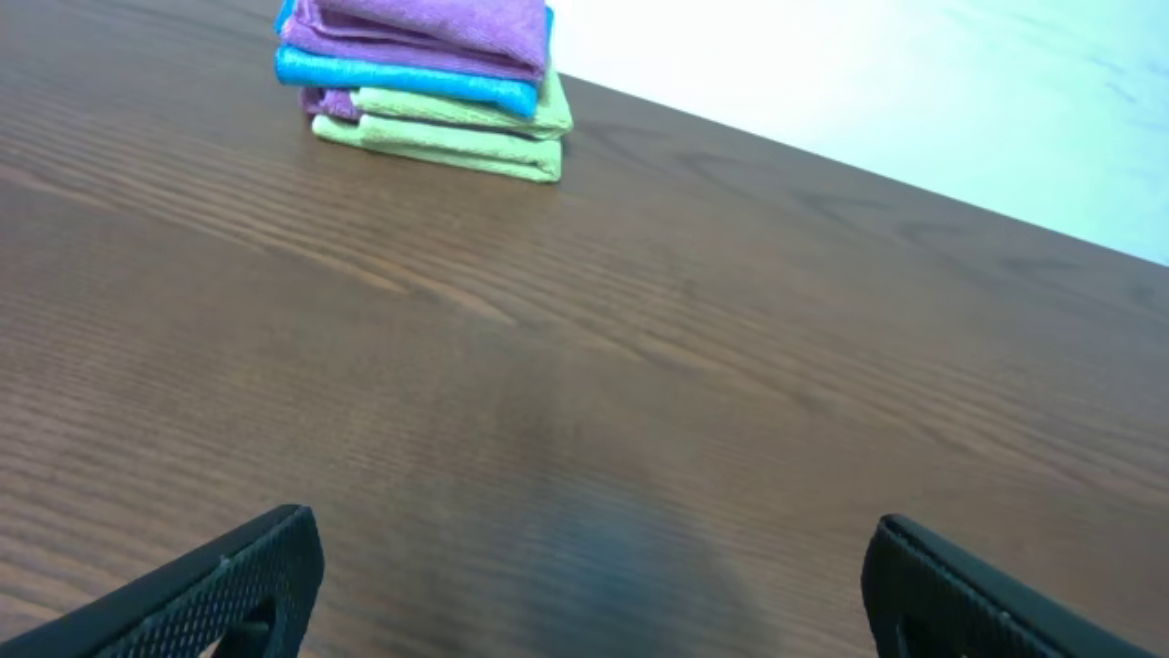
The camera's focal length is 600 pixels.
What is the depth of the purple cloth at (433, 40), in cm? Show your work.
Physical span ~ 15.6 cm
Opposite edges: (284, 40), (545, 40)
Apparent span = 545 - 284 = 261 px
Distance = focal length * physical span / apparent span = 600 * 15.6 / 261 = 35.9 cm
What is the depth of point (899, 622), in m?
0.085
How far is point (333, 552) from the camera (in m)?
0.217
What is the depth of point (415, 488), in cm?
24.2
